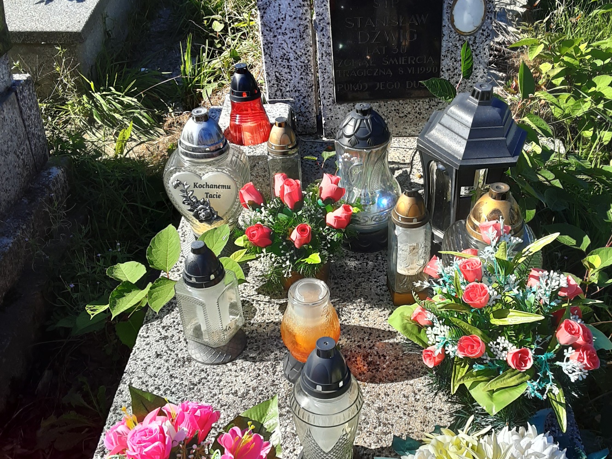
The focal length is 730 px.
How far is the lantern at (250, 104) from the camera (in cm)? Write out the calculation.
Edges: (246, 63), (236, 144)
True size ~ 21.1 cm
Apparent size = sqrt((246 - 236)**2 + (144 - 63)**2) = 82 px
Depth = focal length * true size / apparent size = 730 * 21.1 / 82 = 187.8 cm
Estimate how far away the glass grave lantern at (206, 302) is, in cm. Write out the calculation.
Edges: (197, 240), (219, 364)
True size ~ 24.4 cm
Apparent size = sqrt((219 - 197)**2 + (364 - 240)**2) = 126 px
Depth = focal length * true size / apparent size = 730 * 24.4 / 126 = 141.4 cm
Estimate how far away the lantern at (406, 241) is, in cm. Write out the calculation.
Edges: (410, 190), (408, 304)
True size ~ 23.4 cm
Apparent size = sqrt((410 - 408)**2 + (304 - 190)**2) = 114 px
Depth = focal length * true size / apparent size = 730 * 23.4 / 114 = 149.8 cm
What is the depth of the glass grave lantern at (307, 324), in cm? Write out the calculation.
Edges: (295, 281), (294, 383)
True size ~ 19.0 cm
Apparent size = sqrt((295 - 294)**2 + (383 - 281)**2) = 102 px
Depth = focal length * true size / apparent size = 730 * 19.0 / 102 = 136.0 cm
